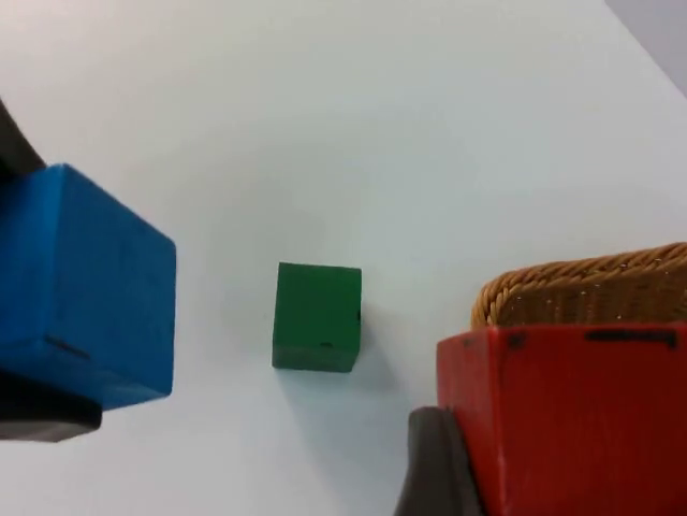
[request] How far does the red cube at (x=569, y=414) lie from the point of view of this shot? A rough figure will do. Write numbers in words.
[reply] eight centimetres
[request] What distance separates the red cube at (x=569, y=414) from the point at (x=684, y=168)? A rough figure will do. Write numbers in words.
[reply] forty-eight centimetres
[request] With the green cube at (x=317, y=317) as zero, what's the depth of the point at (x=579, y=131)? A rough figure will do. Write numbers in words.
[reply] fourteen centimetres
